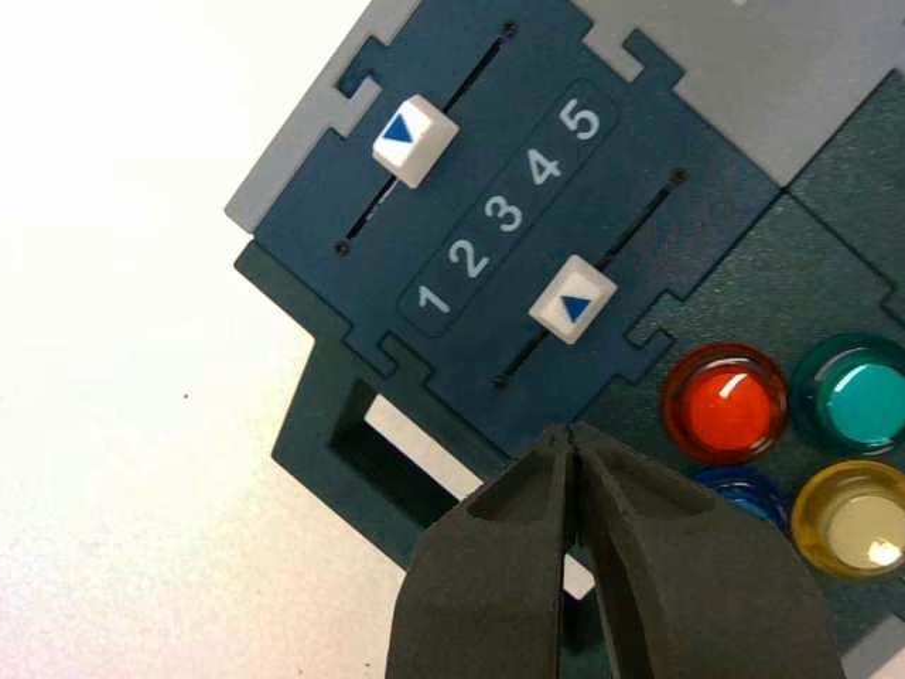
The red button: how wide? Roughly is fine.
My estimate is 3 cm.
